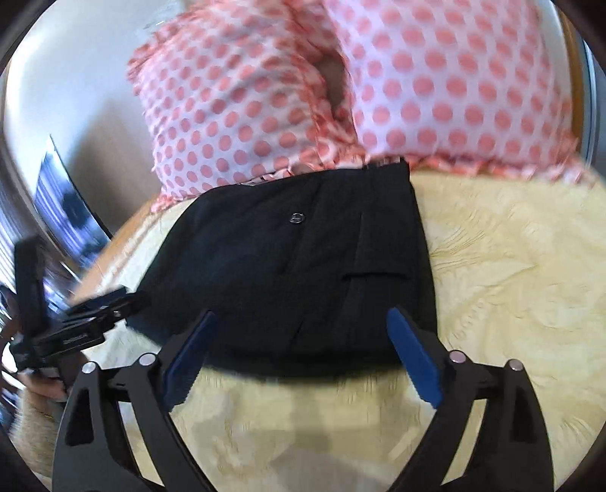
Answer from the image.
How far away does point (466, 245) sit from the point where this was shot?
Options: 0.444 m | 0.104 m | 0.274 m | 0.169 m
0.169 m
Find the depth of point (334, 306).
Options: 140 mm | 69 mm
140 mm
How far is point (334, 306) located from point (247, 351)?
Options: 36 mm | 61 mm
61 mm
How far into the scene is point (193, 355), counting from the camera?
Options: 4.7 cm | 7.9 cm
7.9 cm
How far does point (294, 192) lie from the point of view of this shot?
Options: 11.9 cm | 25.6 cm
25.6 cm
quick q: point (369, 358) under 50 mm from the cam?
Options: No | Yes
No
